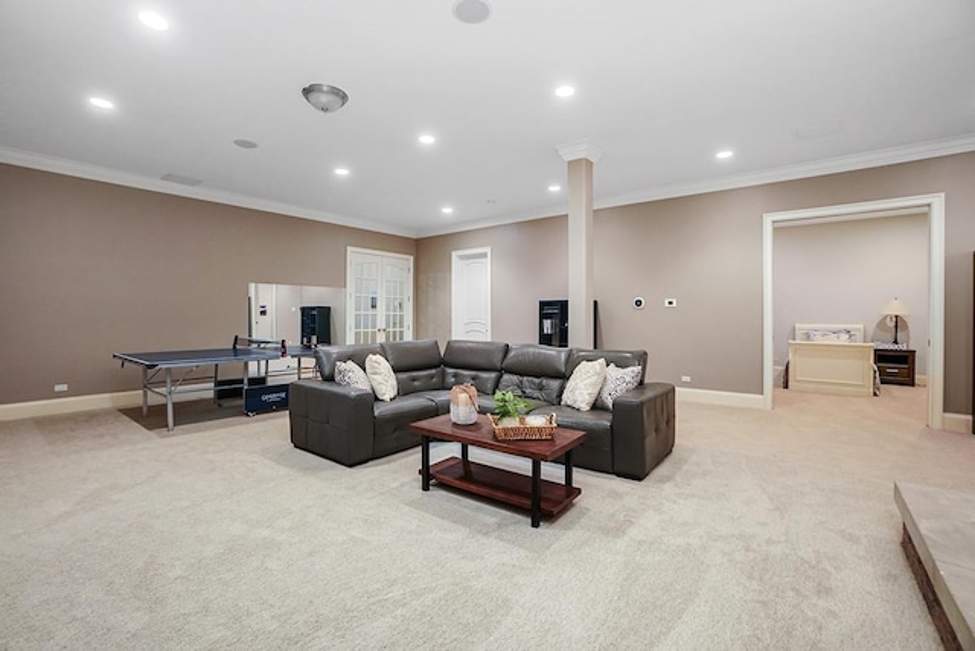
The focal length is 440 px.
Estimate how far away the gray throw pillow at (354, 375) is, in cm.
378.9
